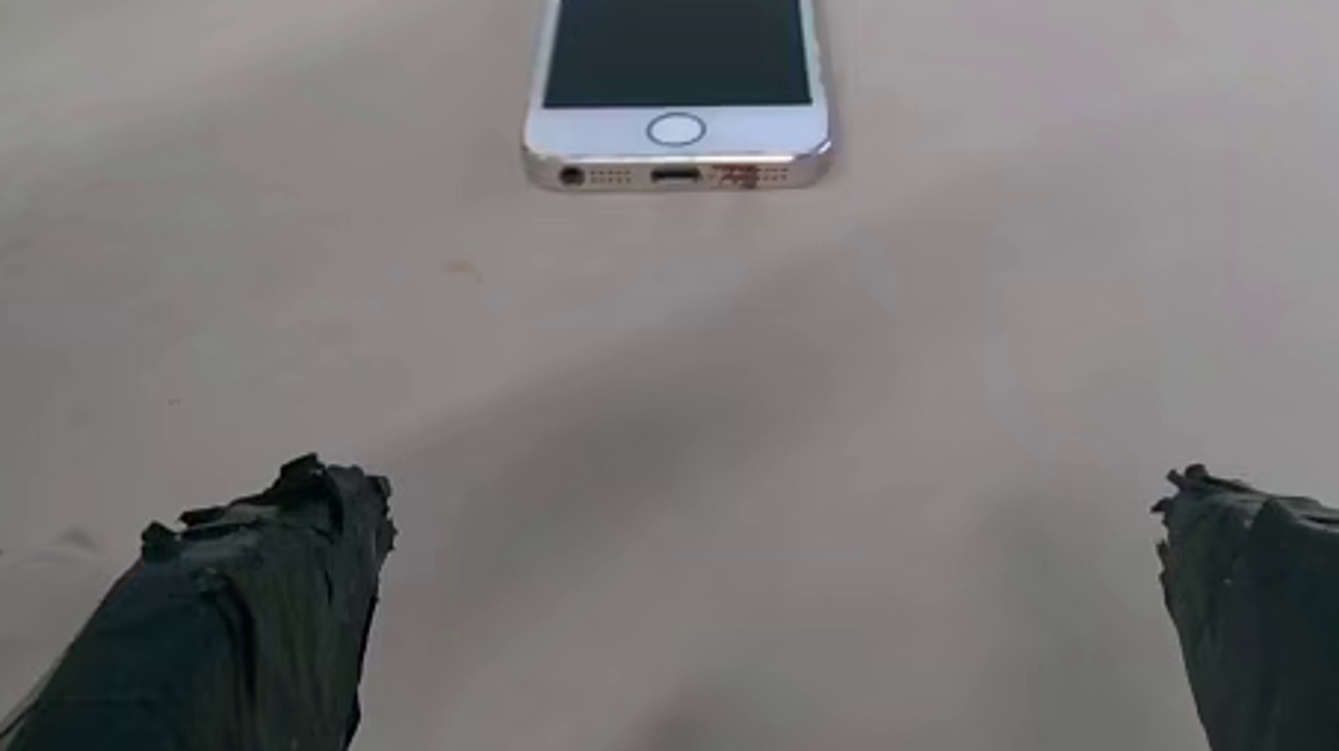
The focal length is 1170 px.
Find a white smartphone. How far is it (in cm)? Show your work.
Position in the image: (681, 57)
Opposite edges: (545, 31), (817, 31)
Size in pixels = 817 - 545 = 272 px
Real size ~ 5.6 cm
Distance = focal length * real size / size in pixels = 1170 * 5.6 / 272 = 24.1 cm
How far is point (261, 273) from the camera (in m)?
0.20
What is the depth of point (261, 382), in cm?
18.2
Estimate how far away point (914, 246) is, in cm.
20.1
